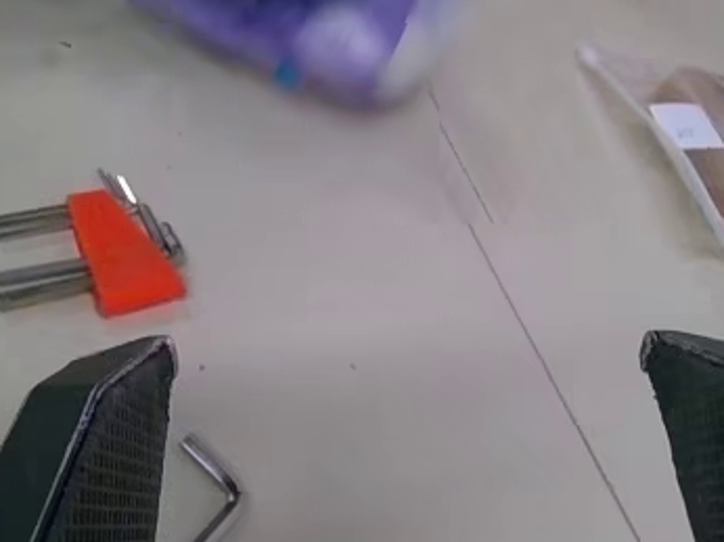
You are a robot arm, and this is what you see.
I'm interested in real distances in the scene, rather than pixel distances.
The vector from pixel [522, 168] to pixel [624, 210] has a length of 5.9 cm.
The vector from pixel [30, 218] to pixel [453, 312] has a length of 16.0 cm.
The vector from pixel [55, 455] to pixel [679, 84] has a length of 49.7 cm.
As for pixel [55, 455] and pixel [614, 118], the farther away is pixel [614, 118].
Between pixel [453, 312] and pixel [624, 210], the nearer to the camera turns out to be pixel [453, 312].
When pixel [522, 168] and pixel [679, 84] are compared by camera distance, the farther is pixel [679, 84].
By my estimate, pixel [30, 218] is 26.1 cm from the camera.
